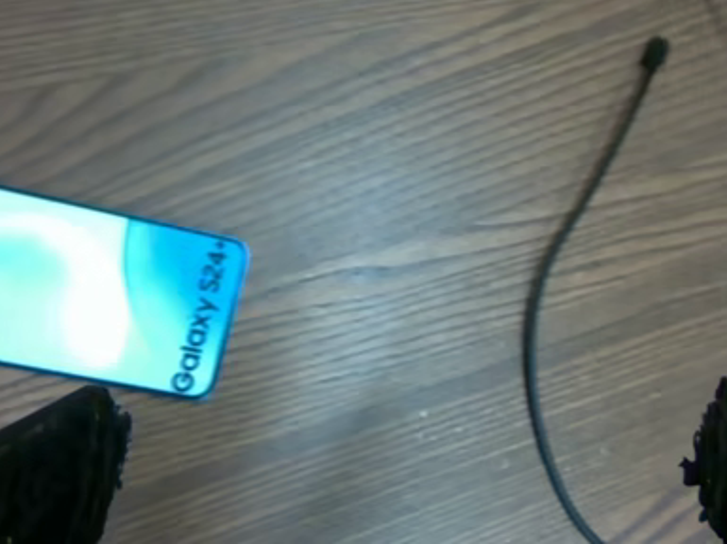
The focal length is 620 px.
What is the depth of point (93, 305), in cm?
27.2
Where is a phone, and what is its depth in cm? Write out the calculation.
Pixel: (0, 276)
Edges: (20, 364), (57, 200)
Size in pixels = sqrt((57 - 20)^2 + (364 - 200)^2) = 168 px
Actual size: about 7.3 cm
Depth = focal length * actual size / size in pixels = 620 * 7.3 / 168 = 26.9 cm
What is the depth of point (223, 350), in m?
0.282
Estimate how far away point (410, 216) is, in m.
0.326
